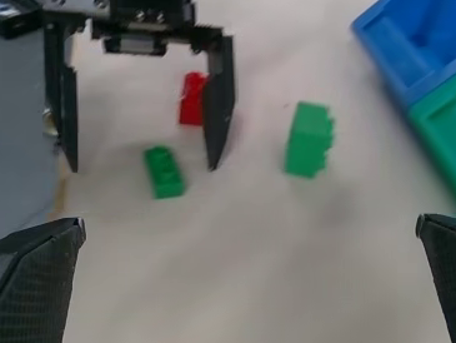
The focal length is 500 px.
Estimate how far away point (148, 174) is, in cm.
27.1
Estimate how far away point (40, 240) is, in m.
0.082
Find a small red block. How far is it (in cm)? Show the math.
Pixel: (195, 99)
Endpoints: (189, 124), (194, 72)
Span in pixels = √((194 − 189)² + (124 − 72)²) = 52 px
Real span ≈ 3.3 cm
Depth = focal length × real span ÷ span in pixels = 500 × 3.3 ÷ 52 = 31.7 cm
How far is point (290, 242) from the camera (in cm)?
24.9
